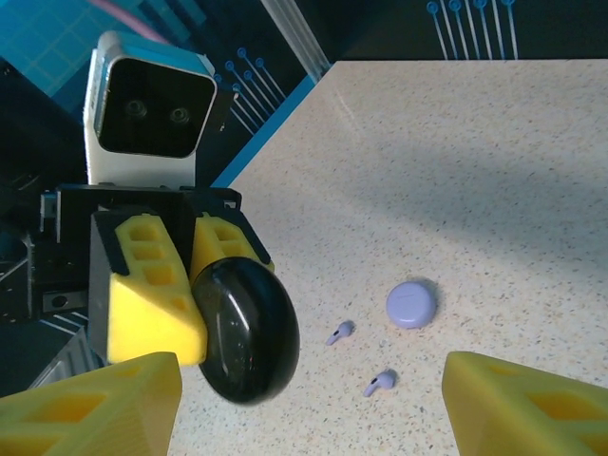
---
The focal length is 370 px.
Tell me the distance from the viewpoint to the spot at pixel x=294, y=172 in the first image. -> about 63.3 cm
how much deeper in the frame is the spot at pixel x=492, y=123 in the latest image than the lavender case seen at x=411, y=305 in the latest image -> about 9.8 cm
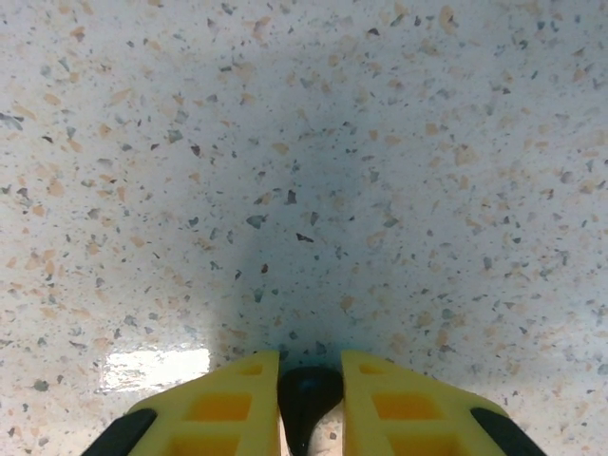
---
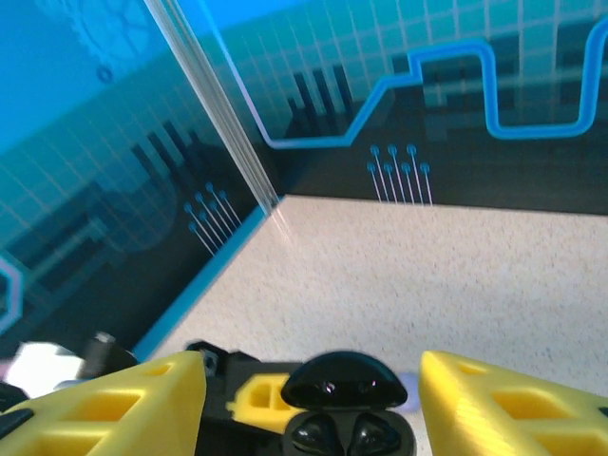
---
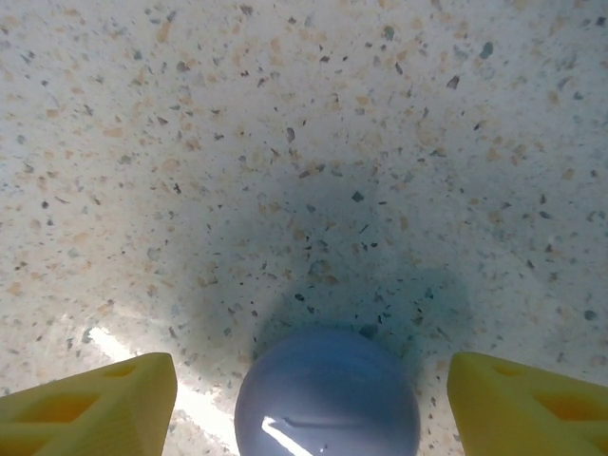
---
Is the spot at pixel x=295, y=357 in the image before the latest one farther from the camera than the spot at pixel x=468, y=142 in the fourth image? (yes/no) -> yes
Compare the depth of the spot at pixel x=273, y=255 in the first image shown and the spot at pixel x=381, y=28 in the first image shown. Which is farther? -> the spot at pixel x=381, y=28 in the first image shown
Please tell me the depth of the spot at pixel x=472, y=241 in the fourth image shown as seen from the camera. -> about 10.5 cm
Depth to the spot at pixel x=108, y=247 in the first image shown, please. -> about 13.0 cm
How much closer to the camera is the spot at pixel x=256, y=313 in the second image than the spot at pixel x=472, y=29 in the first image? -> 42.5 cm
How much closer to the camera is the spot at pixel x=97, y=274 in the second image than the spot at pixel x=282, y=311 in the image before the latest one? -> 57.7 cm
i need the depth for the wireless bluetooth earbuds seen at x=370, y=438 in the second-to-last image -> about 13.0 cm
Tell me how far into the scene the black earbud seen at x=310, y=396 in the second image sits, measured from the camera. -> about 8.6 cm
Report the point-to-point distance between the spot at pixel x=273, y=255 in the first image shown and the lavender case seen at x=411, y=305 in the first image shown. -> about 23.7 cm
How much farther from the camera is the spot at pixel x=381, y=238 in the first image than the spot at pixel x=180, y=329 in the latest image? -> 34.7 cm
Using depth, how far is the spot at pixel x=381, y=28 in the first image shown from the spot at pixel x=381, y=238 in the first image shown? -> about 39.7 cm
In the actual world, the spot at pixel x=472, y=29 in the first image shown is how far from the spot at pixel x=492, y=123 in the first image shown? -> about 15.4 cm
